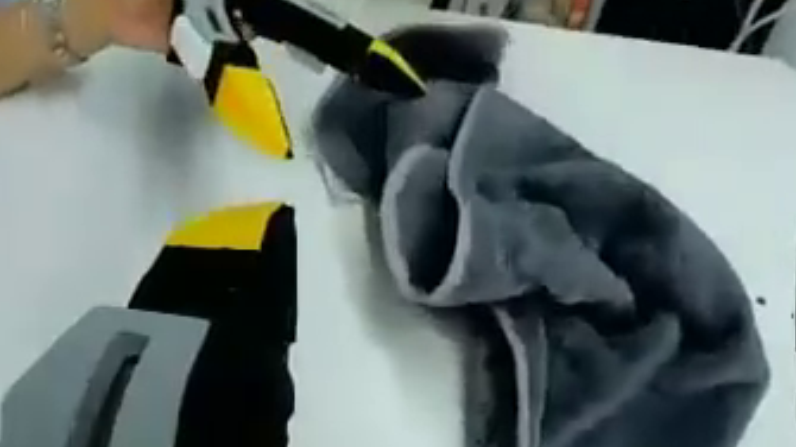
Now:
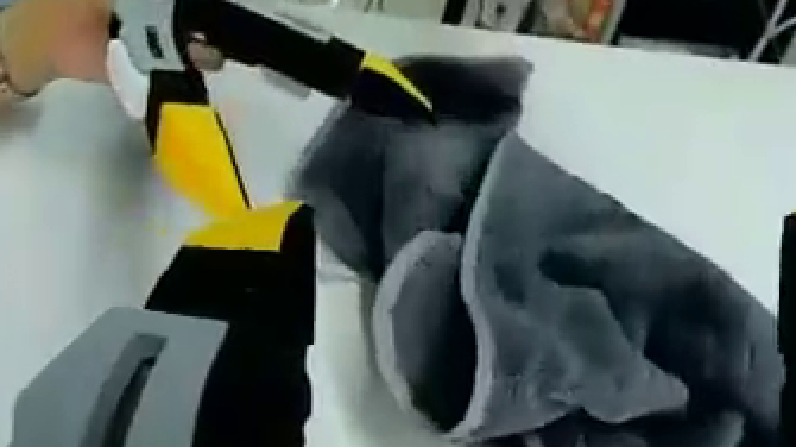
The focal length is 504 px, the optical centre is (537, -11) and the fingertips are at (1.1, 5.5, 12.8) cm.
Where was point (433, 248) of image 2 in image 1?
[428, 153]
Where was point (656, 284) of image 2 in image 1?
[607, 202]
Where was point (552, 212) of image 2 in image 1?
[523, 146]
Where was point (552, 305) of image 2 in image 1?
[521, 211]
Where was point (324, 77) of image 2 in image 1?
[337, 56]
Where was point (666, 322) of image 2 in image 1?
[616, 235]
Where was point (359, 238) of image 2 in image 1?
[365, 167]
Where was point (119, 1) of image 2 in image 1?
out of view
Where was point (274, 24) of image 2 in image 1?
[301, 10]
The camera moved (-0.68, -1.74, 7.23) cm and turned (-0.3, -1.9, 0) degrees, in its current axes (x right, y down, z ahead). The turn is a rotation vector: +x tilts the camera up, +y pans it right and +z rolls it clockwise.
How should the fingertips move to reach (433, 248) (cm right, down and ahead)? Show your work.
Same point in image 1: (428, 153)
Lens distortion: too large to triangulate
Estimated depth ~ 18.4 cm
Right of the camera ~ -4.2 cm
Down from the camera ~ 10.6 cm
Offset = (right, down, depth) - fingertips = (-4.2, 10.6, 18.4) - (1.1, 5.5, 12.8) = (-5.3, 5.1, 5.6) cm
Between the fingers? no
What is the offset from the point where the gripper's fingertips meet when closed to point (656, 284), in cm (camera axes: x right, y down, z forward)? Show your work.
Same point in image 1: (607, 202)
Lens distortion: too large to triangulate
Estimated depth ~ 21.0 cm
Right of the camera ~ 5.8 cm
Down from the camera ~ 14.3 cm
Offset = (right, down, depth) - fingertips = (5.8, 14.3, 21.0) - (1.1, 5.5, 12.8) = (4.7, 8.8, 8.2) cm
Between the fingers? no
